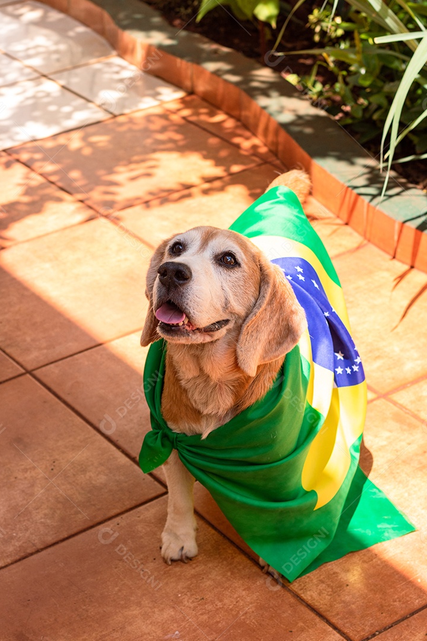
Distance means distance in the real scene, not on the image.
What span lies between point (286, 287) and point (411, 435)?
162cm

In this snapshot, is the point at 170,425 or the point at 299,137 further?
the point at 299,137

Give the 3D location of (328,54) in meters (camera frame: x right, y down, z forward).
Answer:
(1.09, -2.51, 7.37)

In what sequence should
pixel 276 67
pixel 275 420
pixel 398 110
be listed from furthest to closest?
pixel 276 67 > pixel 398 110 > pixel 275 420

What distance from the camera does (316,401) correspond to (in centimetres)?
377

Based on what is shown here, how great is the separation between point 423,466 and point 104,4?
758cm

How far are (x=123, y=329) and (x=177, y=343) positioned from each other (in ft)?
6.56

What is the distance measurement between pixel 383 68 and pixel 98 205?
2832 millimetres

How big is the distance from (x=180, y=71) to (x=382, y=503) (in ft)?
18.9

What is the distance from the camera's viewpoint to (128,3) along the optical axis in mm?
9576

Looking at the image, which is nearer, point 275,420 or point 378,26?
point 275,420

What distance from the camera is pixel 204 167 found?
7.06m

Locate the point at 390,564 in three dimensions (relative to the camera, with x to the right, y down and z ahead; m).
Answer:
(0.84, 1.15, 3.70)

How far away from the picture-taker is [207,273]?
3.03m

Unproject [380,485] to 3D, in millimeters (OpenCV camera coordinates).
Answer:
(882, 870, 4122)

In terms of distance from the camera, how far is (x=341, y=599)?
11.6ft

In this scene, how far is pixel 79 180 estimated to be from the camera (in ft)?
22.6

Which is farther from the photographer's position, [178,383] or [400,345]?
[400,345]

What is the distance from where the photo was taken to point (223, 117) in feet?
25.9

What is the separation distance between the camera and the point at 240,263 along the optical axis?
3119 millimetres

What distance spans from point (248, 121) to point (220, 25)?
198cm

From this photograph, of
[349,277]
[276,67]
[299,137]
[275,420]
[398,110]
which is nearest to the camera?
[275,420]

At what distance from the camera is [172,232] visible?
622 centimetres
